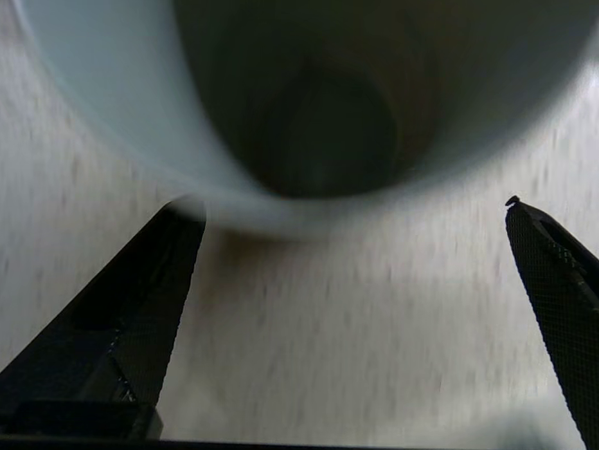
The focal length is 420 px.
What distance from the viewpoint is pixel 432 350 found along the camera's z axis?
154mm

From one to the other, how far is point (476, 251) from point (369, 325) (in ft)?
0.162

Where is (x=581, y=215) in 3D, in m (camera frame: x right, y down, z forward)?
(0.108, -0.004, 0.154)

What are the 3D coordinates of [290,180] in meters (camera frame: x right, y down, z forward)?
(-0.003, -0.017, 0.162)

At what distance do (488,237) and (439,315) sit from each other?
0.115 feet

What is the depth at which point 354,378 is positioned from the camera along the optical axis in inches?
6.11

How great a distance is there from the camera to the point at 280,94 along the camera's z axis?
6.46 inches

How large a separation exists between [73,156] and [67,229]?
0.094ft

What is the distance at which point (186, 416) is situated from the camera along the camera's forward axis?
15.7cm

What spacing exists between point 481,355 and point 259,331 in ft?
0.275

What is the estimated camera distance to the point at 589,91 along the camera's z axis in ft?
0.516

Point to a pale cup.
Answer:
(123,78)

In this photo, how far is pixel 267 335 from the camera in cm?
15.9

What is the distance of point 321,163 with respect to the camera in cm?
16.1

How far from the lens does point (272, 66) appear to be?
0.165 m
